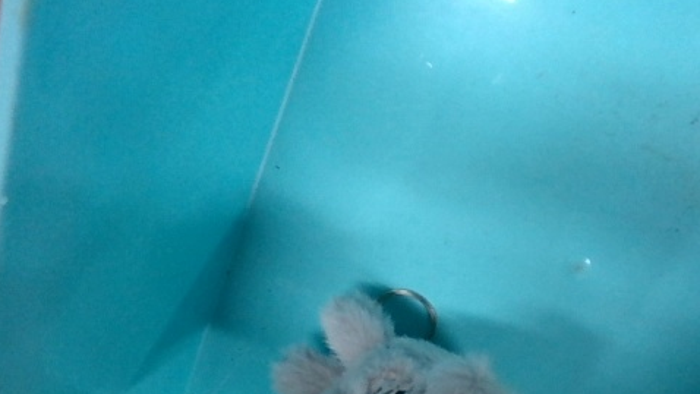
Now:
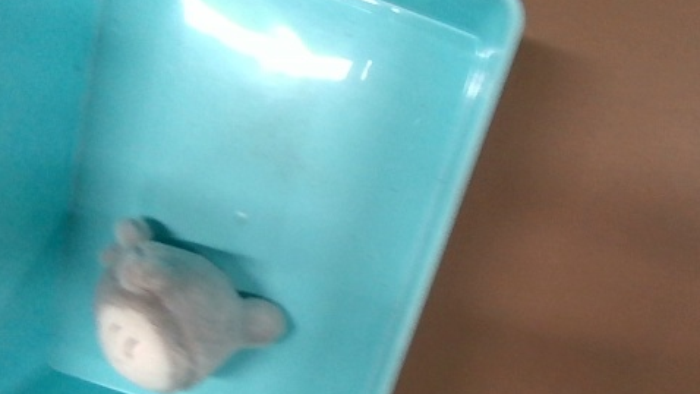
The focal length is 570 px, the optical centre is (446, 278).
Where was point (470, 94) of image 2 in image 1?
out of view
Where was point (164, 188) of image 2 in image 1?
[445, 187]
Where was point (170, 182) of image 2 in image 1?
[459, 178]
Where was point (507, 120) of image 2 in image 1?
out of view
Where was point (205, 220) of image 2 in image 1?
[508, 256]
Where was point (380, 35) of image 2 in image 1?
out of view
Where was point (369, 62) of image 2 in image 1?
out of view
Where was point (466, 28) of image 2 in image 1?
out of view
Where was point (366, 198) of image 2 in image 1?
out of view
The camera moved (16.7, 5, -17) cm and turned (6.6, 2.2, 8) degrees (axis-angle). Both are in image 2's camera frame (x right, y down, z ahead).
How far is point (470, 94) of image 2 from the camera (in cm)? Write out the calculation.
Same point in image 1: out of view, so can't triangulate
Depth by eye ~ 33.3 cm
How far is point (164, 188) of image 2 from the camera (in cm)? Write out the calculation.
Same point in image 1: (445, 187)
Lens distortion: small
Corrected for the turn = (445, 187) rotated by (-6.6, -2.2, -8) degrees = (415, 256)
Parallax in x = 415 - 164 = 251 px
Pixels from centre = 415 - 446 = -31 px
Depth = (focal length * move right - pixels from centre * move ahead) / parallax = (570 * 16.7 - (-31) * (-17)) / 251 = (9519 - 527) / 251 = 8992 / 251 = 35.8 cm
